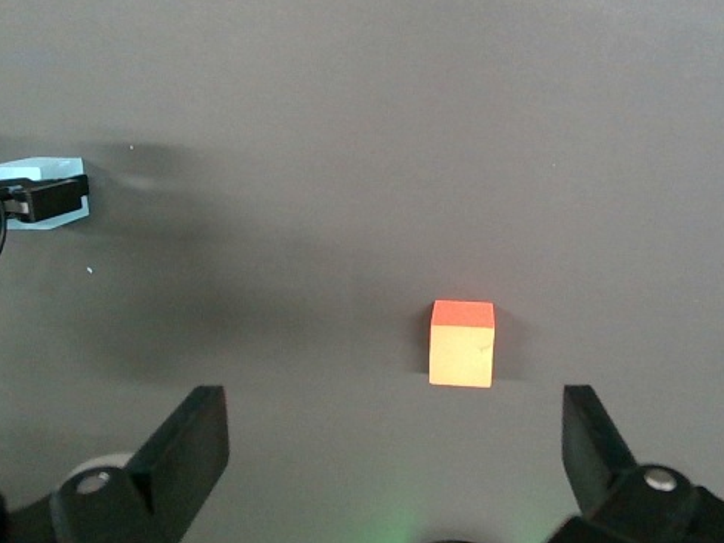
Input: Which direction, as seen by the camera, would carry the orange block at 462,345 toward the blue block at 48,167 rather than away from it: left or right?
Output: Left
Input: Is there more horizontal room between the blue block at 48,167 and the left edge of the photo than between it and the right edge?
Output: No
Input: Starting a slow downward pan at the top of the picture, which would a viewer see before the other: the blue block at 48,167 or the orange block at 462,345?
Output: The blue block
